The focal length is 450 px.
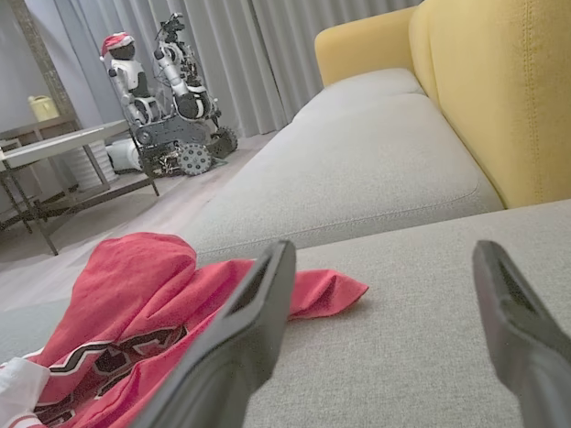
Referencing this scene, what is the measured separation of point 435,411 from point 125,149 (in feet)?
12.05

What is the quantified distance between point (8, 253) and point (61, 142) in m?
0.70

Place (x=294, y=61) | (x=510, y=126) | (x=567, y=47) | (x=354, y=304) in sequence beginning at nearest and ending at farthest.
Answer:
(x=354, y=304), (x=567, y=47), (x=510, y=126), (x=294, y=61)

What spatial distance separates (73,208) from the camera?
2718 millimetres

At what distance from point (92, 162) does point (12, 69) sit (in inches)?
33.94

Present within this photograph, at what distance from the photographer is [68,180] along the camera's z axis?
11.695 feet

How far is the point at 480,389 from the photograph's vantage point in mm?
243

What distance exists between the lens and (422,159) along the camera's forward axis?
781 mm

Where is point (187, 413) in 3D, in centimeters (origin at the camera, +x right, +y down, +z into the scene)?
(-1.4, 3.0, 7.2)

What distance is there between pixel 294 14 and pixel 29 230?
2.34m

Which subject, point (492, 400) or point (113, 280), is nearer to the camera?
point (492, 400)

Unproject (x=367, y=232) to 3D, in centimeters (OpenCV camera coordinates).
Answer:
(12.4, 2.8, 67.3)

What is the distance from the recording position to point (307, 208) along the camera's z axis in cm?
73.6

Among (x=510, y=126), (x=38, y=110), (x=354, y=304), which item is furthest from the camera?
(x=38, y=110)

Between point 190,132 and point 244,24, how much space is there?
3.641 feet

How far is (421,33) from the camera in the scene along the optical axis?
5.832 ft

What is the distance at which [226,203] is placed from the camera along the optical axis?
873 mm

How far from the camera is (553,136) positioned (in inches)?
20.86

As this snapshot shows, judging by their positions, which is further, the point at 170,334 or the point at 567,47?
the point at 567,47

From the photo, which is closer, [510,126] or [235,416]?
[235,416]

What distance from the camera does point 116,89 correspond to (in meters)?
4.04

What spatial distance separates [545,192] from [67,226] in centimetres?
261.2

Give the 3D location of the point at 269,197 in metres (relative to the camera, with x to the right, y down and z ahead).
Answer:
(-0.026, -0.028, 0.812)
